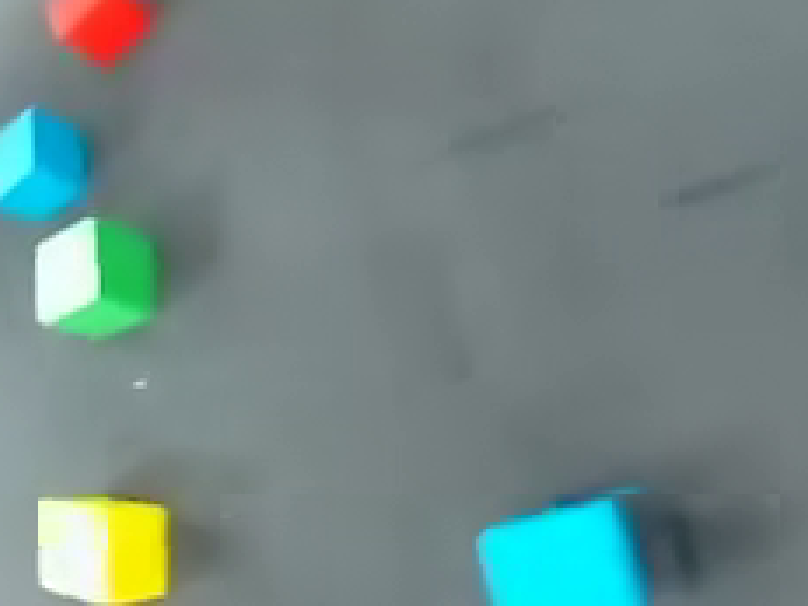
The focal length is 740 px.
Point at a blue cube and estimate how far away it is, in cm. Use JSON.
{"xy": [568, 579], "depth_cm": 16.3}
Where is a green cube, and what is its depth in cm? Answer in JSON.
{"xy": [92, 264], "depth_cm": 20.7}
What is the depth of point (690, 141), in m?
0.19
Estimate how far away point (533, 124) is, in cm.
20.4
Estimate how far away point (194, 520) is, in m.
0.22
